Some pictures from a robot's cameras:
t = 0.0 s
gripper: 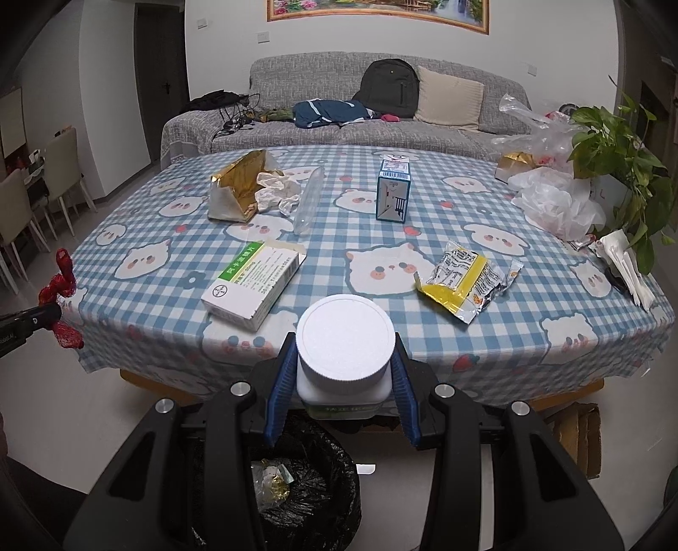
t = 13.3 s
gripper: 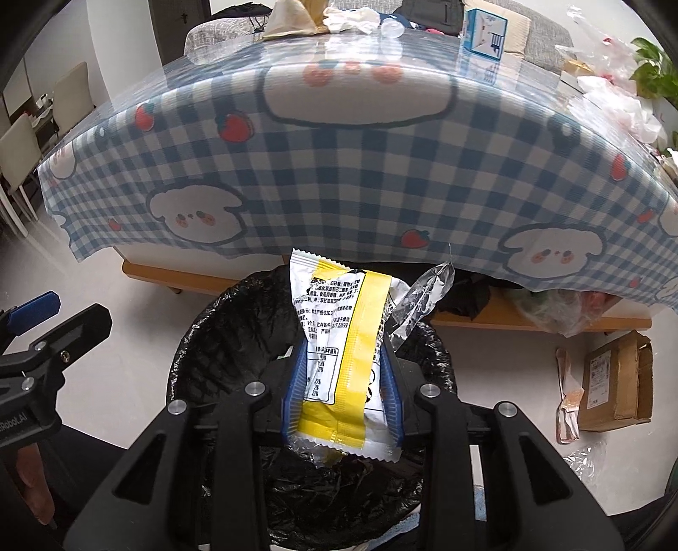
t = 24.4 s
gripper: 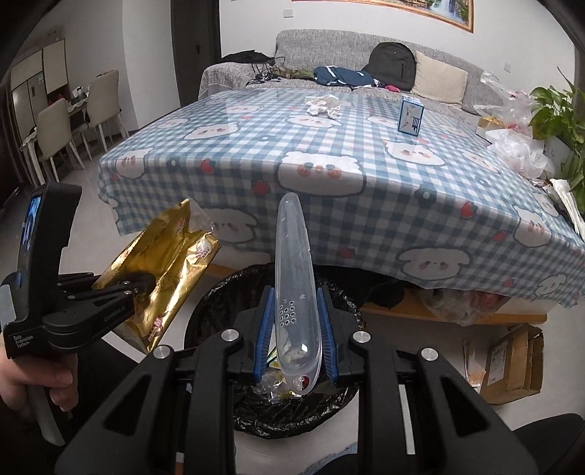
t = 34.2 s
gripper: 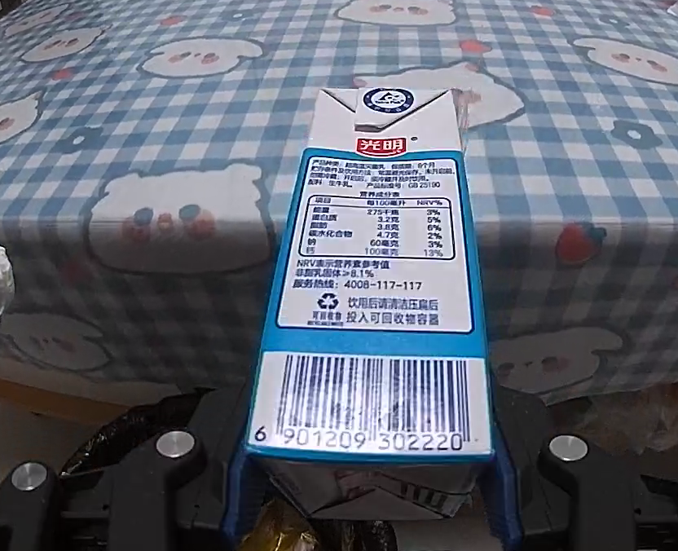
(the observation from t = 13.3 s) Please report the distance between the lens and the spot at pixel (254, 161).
15.7 centimetres
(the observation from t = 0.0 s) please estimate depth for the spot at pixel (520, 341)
20.8 centimetres
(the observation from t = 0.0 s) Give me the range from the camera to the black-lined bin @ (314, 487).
43.5 centimetres
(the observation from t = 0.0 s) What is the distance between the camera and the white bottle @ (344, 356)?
8.9 centimetres
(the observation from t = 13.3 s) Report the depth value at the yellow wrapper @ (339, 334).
10.7 centimetres
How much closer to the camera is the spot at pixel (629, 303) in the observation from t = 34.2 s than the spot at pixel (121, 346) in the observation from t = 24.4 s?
25.4 centimetres
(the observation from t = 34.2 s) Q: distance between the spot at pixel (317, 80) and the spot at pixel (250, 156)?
8.6 centimetres
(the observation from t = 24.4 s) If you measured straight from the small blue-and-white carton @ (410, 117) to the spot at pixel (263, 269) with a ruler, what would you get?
39.5 centimetres
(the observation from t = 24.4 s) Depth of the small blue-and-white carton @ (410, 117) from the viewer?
33.9 centimetres
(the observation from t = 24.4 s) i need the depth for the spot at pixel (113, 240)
84.2 centimetres
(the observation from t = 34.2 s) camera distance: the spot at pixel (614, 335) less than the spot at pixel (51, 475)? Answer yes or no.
No
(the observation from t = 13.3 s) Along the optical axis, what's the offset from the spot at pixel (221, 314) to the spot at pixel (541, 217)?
-10.5 centimetres
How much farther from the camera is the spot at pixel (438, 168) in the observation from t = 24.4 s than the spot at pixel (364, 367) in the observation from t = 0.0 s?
17.9 centimetres
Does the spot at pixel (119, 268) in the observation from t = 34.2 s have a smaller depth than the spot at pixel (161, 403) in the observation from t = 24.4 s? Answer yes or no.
No
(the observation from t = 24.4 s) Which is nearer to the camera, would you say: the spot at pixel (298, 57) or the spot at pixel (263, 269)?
The spot at pixel (263, 269)
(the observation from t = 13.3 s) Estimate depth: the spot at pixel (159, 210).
20.6 centimetres
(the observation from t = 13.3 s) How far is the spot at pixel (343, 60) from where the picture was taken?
10.3 centimetres
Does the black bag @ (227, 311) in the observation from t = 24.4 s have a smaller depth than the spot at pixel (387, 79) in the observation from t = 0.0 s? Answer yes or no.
Yes
